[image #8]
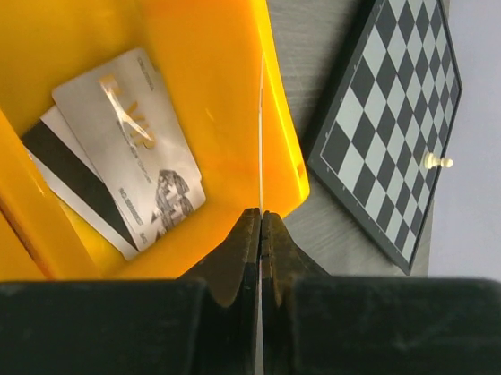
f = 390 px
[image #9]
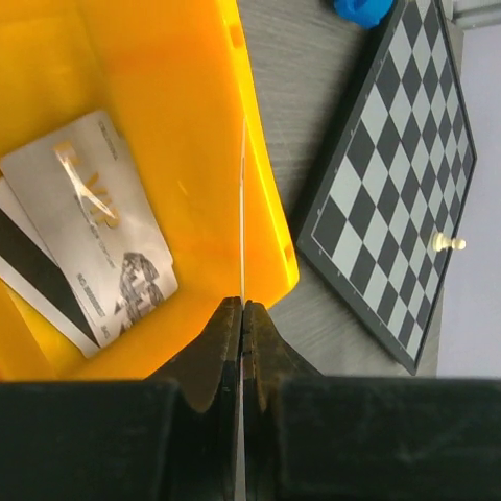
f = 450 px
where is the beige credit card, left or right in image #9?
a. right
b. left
b.
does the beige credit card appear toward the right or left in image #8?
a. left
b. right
a.
